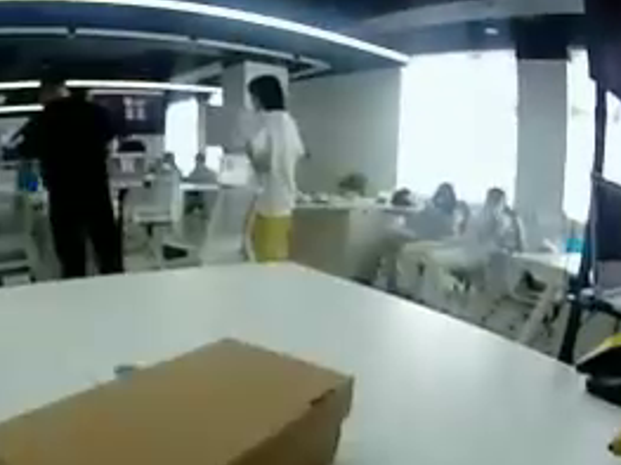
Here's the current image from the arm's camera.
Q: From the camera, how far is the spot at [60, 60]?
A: Around 218.5 inches
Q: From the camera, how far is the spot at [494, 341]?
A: Around 36.0 inches
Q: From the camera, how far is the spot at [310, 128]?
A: Around 273.4 inches
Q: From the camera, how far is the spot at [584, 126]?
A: Around 170.1 inches
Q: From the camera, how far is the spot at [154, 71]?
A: Around 245.7 inches
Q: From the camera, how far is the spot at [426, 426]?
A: Around 21.8 inches
